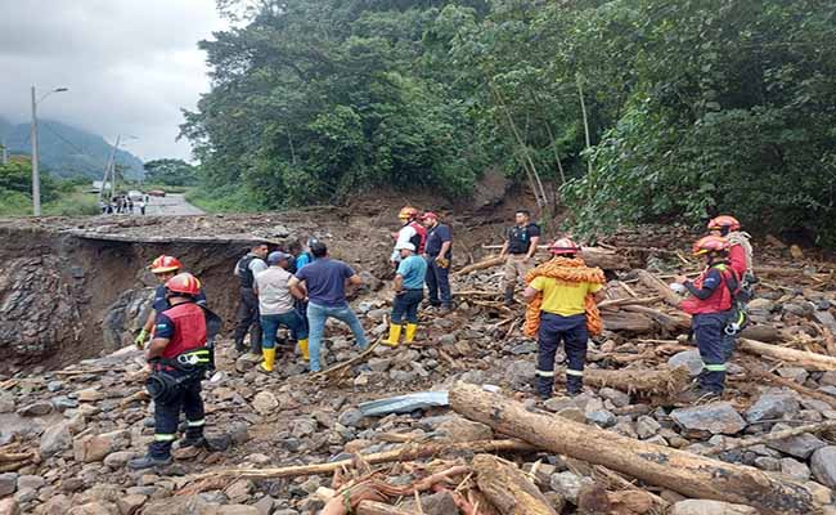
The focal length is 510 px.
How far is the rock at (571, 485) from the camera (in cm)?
289.1
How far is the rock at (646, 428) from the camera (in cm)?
385.0
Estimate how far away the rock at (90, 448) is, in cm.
469.1
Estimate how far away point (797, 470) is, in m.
3.158
